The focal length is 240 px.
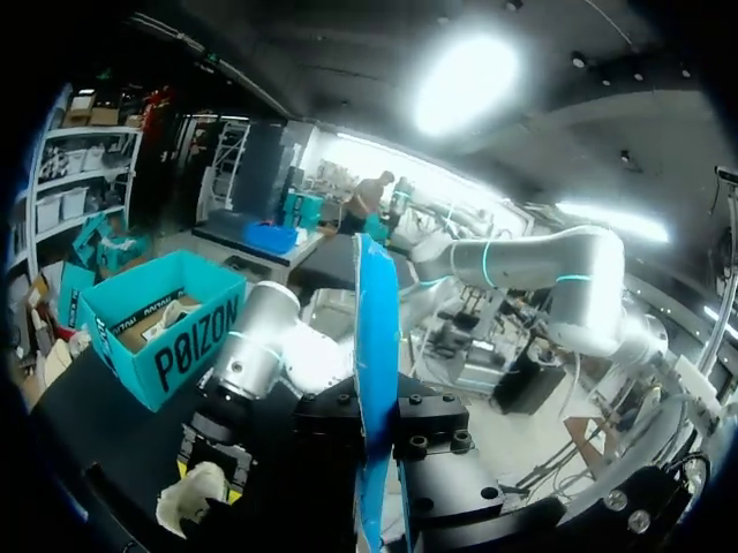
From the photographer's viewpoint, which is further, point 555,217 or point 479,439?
point 555,217

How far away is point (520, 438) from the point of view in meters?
1.477

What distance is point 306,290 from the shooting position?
1265 millimetres

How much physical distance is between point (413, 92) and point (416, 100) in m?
0.214

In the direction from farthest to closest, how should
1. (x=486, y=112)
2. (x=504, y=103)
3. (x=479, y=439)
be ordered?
(x=486, y=112), (x=504, y=103), (x=479, y=439)

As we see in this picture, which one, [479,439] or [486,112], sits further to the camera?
[486,112]

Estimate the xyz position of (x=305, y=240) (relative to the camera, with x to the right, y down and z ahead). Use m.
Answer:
(-0.561, -0.337, 1.686)

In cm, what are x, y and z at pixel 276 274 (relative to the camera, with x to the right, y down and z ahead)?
(-60.0, -6.7, 128.6)

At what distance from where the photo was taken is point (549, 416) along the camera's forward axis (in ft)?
5.946

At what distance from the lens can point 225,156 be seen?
253.6cm

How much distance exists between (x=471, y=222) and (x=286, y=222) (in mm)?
1291

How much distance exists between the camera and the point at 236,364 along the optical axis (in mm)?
291

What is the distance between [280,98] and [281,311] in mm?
4773

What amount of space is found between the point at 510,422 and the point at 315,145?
5.351m

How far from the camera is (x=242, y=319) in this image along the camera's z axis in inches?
13.06

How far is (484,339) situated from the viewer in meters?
1.927

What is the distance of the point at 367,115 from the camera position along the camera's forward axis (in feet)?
12.190

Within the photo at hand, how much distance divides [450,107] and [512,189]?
288.8 centimetres

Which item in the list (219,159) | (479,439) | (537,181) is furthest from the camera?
(537,181)

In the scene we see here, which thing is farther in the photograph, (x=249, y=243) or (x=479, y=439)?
(x=479, y=439)

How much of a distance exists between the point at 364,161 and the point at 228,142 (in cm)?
264.0

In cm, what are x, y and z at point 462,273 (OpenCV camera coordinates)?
(16.6, -2.7, 48.3)

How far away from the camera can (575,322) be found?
248mm
